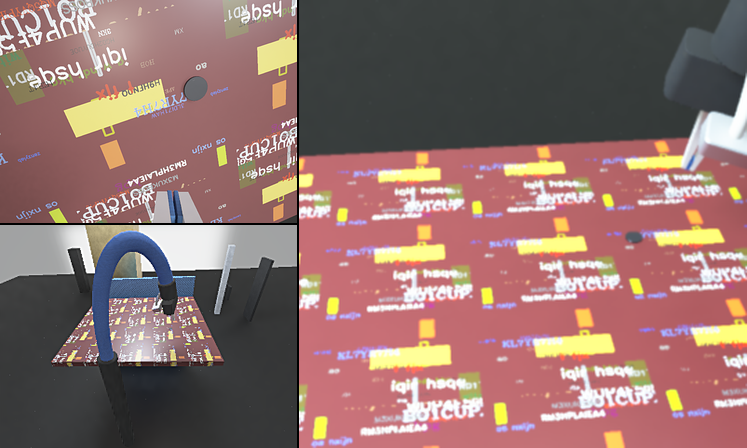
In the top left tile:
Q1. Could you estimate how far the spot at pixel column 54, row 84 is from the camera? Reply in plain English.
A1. The range from the camera to the spot at pixel column 54, row 84 is 5.7 in.

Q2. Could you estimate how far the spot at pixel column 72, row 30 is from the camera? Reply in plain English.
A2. The range from the camera to the spot at pixel column 72, row 30 is 5.3 in.

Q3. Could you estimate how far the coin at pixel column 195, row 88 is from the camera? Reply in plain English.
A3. The range from the camera to the coin at pixel column 195, row 88 is 6.6 in.

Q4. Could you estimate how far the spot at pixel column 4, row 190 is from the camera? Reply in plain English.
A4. The range from the camera to the spot at pixel column 4, row 190 is 6.4 in.

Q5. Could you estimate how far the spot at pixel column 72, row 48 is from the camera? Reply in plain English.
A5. The range from the camera to the spot at pixel column 72, row 48 is 5.5 in.

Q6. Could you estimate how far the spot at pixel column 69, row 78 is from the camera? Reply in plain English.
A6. The range from the camera to the spot at pixel column 69, row 78 is 5.7 in.

